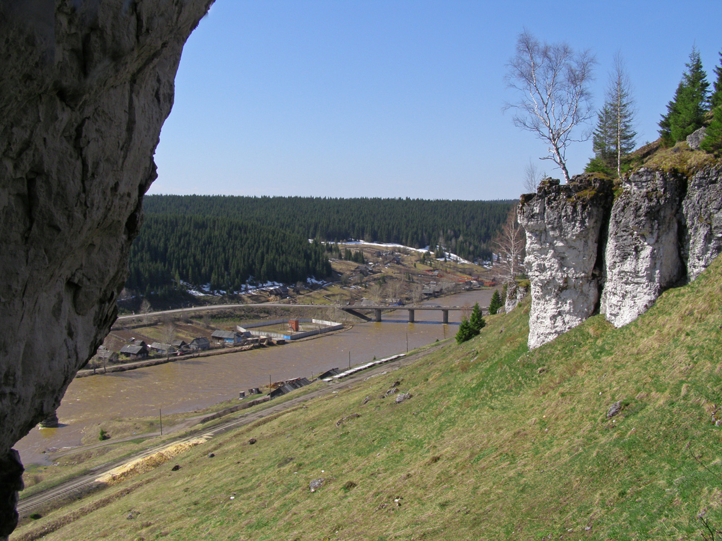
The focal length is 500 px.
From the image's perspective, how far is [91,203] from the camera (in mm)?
6750

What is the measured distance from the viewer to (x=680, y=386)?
12.8 meters

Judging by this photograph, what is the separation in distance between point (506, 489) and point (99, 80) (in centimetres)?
1247

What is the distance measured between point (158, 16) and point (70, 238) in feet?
10.2

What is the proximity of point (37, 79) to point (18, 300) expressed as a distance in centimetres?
272

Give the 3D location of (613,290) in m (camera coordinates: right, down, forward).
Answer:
(9.64, 0.77, 19.16)

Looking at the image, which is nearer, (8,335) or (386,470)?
(8,335)

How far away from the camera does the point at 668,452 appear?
10.8 metres

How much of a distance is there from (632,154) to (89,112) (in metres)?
32.7

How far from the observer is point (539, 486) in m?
12.3

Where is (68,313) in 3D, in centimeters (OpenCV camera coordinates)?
(-448, 66, 770)

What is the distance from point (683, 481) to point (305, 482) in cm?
1251

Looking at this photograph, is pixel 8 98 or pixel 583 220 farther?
pixel 583 220

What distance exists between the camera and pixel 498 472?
14.0m

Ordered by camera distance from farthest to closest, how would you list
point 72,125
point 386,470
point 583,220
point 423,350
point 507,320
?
point 423,350 → point 507,320 → point 583,220 → point 386,470 → point 72,125

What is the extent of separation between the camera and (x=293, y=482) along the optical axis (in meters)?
18.6

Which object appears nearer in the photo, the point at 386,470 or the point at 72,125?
the point at 72,125

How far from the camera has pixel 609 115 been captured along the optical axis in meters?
33.5

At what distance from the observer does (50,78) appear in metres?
5.27

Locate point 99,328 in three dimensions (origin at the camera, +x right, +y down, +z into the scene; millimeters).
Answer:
(-4582, 1018, 8789)

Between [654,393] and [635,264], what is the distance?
642 cm

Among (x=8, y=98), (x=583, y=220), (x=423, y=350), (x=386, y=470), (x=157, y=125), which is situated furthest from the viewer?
(x=423, y=350)

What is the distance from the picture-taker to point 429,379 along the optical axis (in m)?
25.9
